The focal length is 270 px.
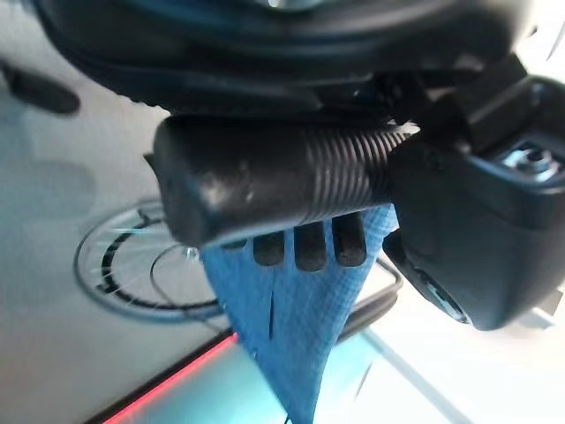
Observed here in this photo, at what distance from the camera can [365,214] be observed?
13.9cm

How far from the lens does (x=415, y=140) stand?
6.0cm

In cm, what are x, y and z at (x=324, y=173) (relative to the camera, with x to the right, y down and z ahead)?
(0.8, -1.3, 7.3)

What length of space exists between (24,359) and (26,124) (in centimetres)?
71.9

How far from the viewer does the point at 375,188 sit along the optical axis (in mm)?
83

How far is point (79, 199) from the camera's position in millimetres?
689

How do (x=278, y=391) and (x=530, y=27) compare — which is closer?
(x=530, y=27)

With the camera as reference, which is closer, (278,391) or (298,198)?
(298,198)

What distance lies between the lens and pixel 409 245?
81 millimetres

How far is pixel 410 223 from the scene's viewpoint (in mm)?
75

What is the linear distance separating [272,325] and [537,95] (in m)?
0.228

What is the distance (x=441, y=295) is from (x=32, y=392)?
1.317 metres

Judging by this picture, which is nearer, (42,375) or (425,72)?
(425,72)

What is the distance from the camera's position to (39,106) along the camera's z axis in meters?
0.552

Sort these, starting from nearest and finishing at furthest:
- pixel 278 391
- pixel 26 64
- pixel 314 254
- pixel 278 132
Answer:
1. pixel 278 132
2. pixel 314 254
3. pixel 278 391
4. pixel 26 64

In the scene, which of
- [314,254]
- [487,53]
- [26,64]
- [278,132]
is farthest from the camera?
[26,64]

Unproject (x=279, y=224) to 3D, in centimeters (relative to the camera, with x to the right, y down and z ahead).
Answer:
(-0.4, 0.1, 7.3)

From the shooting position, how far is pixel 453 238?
0.205ft

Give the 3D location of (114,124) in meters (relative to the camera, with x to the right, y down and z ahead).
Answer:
(-0.447, -0.236, 0.656)

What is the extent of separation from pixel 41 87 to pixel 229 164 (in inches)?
29.18

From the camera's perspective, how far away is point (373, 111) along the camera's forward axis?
7.2 cm

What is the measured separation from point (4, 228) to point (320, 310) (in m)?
0.834

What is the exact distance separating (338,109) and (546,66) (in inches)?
55.79
